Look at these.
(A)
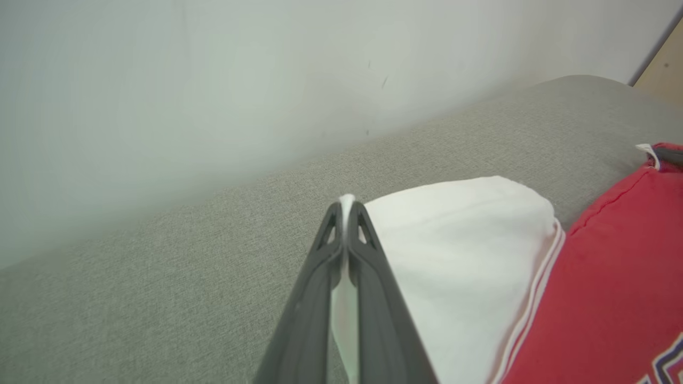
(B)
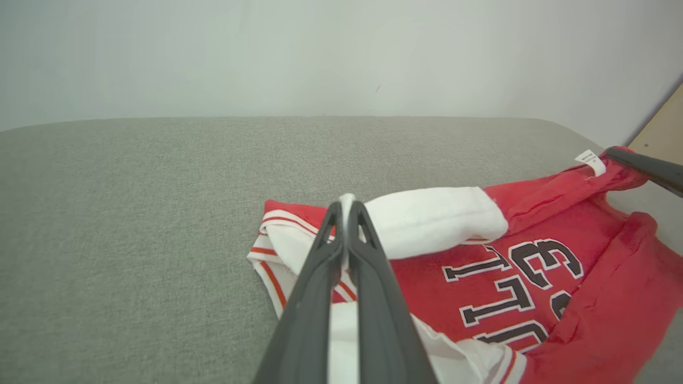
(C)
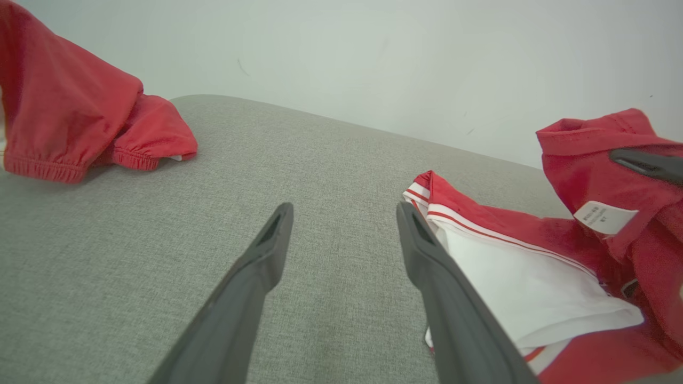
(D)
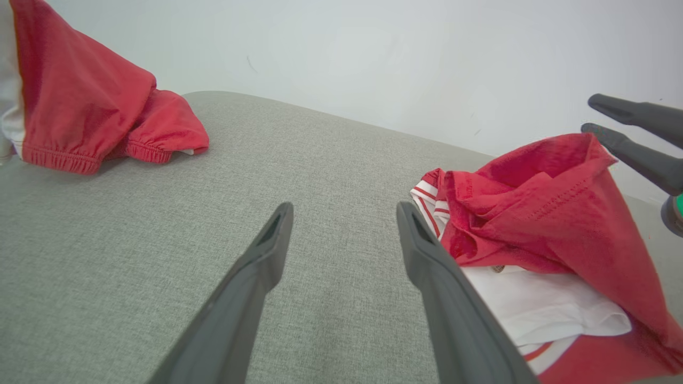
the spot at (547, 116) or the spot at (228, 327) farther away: the spot at (547, 116)
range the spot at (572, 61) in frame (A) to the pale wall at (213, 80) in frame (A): 82.9 cm
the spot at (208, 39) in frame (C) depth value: 55.3 cm
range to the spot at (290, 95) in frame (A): 35.1 cm
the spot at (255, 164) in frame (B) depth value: 27.2 cm
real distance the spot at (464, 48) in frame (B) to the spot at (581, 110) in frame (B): 56.4 cm
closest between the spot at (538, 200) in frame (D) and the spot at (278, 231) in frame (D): the spot at (278, 231) in frame (D)
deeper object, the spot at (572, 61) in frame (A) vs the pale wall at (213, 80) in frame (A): the spot at (572, 61) in frame (A)
